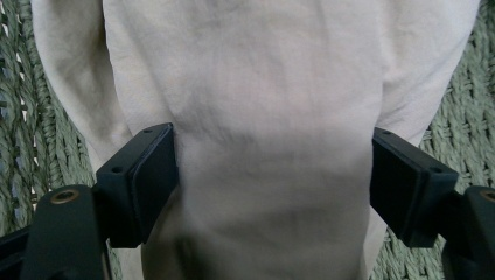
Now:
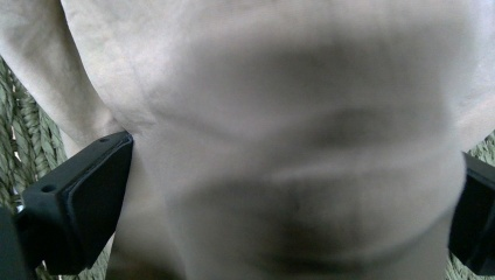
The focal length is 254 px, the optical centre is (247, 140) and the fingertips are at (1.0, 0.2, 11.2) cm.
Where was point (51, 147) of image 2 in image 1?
[65, 154]
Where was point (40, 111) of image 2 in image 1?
[57, 123]
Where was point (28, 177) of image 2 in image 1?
[43, 180]
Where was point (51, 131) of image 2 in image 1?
[66, 141]
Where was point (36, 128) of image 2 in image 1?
[53, 138]
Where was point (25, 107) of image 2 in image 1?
[45, 120]
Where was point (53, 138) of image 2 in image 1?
[67, 146]
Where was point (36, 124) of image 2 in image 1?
[53, 134]
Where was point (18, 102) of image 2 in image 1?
[39, 115]
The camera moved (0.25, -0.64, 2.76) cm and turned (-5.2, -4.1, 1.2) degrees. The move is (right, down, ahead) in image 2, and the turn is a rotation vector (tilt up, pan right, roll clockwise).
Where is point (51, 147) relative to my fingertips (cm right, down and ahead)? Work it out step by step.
Same point in image 1: (65, 154)
Lens distortion: small
Corrected for the turn = (65, 154) rotated by (5.2, 4.1, -1.2) degrees = (92, 134)
Disparity in x = 92 - 51 = 41 px
Pixels from centre = 92 - 247 = -155 px
Depth = (focal length * move right - pixels from centre * move ahead) / disparity = (254 * 0.25 - (-155) * 2.76) / 41 = (63.5 - (-427.8)) / 41 = 491.3 / 41 = 12.0 cm
Right of the camera = (x - centre x) * depth / focal length = (51 - 247) * 12.0 / 254 = -9.3 cm
Down from the camera = (y - centre y) * depth / focal length = (147 - 140) * 12.0 / 254 = 0.3 cm
Offset = (right, down, depth) - fingertips = (-9.3, 0.3, 12.0) - (1.0, 0.2, 11.2) = (-10.3, 0.1, 0.8) cm
If I closed now, would that point be between the fingertips? no
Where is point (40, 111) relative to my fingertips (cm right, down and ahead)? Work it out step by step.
Same point in image 1: (57, 123)
Lens distortion: small
Corrected for the turn = (57, 123) rotated by (5.2, 4.1, -1.2) degrees = (82, 105)
Disparity in x = 82 - 40 = 42 px
Pixels from centre = 82 - 247 = -165 px
Depth = (focal length * move right - pixels from centre * move ahead) / disparity = (254 * 0.25 - (-165) * 2.76) / 42 = (63.5 - (-455.4)) / 42 = 518.9 / 42 = 12.4 cm
Right of the camera = (x - centre x) * depth / focal length = (40 - 247) * 12.4 / 254 = -10.1 cm
Down from the camera = (y - centre y) * depth / focal length = (111 - 140) * 12.4 / 254 = -1.4 cm
Offset = (right, down, depth) - fingertips = (-10.1, -1.4, 12.4) - (1.0, 0.2, 11.2) = (-11.1, -1.6, 1.2) cm
If I closed now, would that point be between the fingertips? no
